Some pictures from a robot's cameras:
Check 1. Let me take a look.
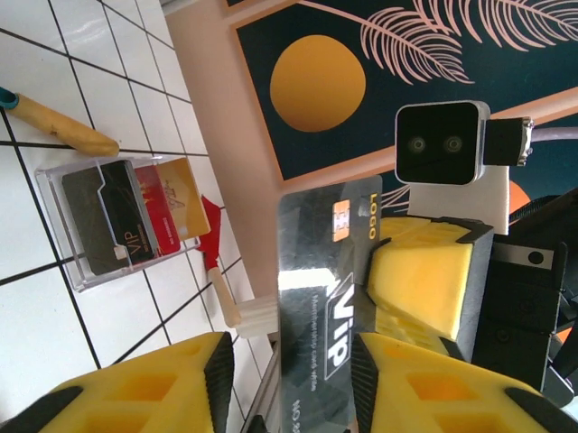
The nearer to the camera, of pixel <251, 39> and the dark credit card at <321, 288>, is the dark credit card at <321, 288>.
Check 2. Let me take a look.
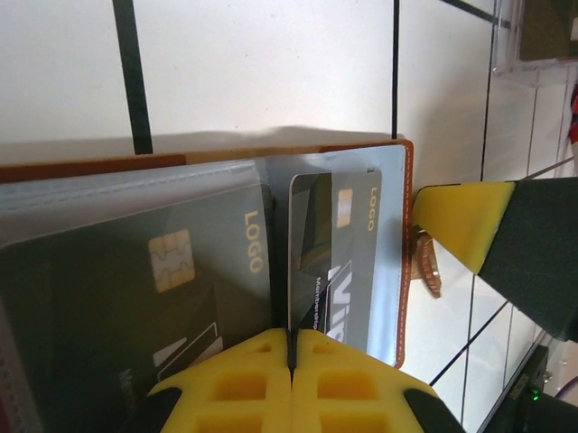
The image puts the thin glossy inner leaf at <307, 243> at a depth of 9.4 cm.
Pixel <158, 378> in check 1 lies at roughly 7.0 cm from the camera.
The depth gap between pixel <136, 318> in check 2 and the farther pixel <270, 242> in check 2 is 2.6 cm.
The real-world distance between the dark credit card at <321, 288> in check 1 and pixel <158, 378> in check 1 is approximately 4.6 cm.
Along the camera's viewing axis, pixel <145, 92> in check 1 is 49.9 cm out.
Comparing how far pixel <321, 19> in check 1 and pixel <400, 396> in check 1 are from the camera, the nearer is pixel <400, 396> in check 1.
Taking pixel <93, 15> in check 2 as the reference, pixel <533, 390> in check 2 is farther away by 29.0 cm.
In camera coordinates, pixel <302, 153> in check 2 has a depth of 10.5 cm.
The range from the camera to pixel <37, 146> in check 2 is 6.3 cm.
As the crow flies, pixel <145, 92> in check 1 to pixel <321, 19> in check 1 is 36.6 cm.
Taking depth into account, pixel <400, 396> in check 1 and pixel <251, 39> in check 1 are 73.5 cm apart.
